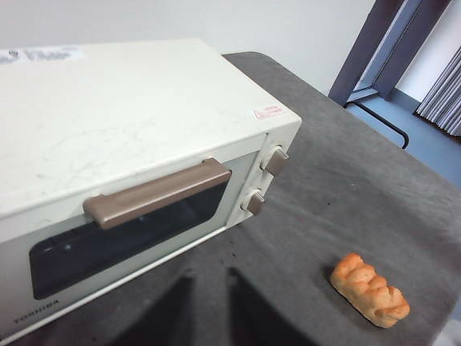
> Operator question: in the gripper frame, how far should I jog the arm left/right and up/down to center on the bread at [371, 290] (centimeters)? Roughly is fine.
Shift 21 centimeters to the right and 22 centimeters down.
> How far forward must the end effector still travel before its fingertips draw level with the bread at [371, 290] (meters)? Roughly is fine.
0.31 meters along the approach axis.
